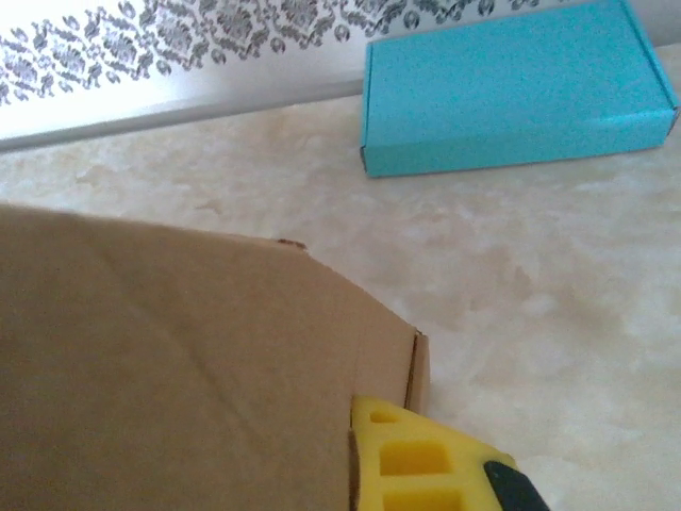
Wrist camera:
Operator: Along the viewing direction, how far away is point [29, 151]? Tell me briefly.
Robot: Roughly 46.9 cm.
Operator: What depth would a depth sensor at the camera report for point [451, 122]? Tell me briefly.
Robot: Depth: 28.8 cm.
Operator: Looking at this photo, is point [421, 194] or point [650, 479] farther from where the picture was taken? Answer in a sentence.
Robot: Point [421, 194] is farther.
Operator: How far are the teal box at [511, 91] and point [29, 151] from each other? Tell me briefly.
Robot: Straight line: 50.5 cm.
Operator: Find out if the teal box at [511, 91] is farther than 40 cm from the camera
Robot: no
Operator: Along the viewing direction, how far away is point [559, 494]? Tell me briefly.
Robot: Somewhere near 19.1 cm.
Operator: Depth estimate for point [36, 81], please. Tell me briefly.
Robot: About 43.0 cm.
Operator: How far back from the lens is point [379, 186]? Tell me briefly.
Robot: Somewhere near 31.4 cm.
